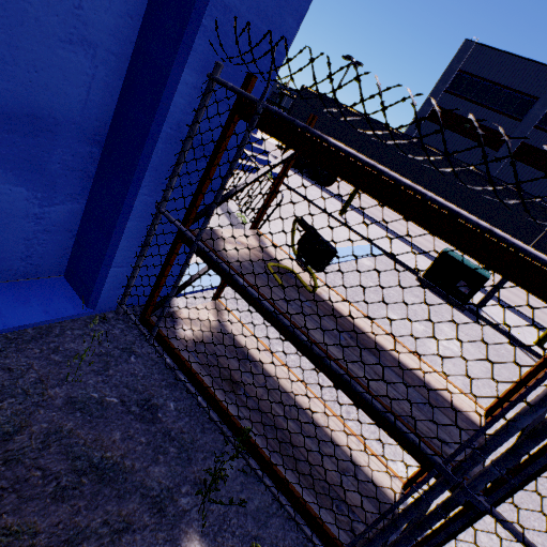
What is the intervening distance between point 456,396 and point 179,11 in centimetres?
323

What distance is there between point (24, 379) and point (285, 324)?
1.74 m

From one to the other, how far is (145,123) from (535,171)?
3676cm

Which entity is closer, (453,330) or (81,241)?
(81,241)

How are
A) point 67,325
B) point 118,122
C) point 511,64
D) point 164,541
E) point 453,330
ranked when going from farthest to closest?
point 511,64 > point 453,330 > point 67,325 > point 118,122 > point 164,541

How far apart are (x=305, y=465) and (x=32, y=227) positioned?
278 cm

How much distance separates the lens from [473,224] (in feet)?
5.23

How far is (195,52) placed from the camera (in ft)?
6.86

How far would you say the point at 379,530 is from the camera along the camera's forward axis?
6.51 feet

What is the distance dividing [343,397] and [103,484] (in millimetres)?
2537

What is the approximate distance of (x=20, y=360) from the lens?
2.23 m

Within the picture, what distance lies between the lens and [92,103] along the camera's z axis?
2.28m

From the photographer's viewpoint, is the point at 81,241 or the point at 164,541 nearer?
the point at 164,541

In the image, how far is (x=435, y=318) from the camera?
812cm

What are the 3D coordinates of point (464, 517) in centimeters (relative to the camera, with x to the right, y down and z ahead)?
(88, 114, 174)

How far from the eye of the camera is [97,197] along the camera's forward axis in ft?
8.63

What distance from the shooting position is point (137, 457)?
214 cm

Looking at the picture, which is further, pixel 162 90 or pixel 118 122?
pixel 118 122

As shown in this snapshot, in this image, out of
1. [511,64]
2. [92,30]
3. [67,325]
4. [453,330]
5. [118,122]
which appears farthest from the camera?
[511,64]

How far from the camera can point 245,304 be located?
4.37 meters

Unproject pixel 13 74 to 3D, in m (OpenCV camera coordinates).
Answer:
(-1.53, -1.17, 1.84)

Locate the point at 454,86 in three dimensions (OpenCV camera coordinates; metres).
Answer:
(16.53, -17.38, 32.43)

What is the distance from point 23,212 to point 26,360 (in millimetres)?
1068
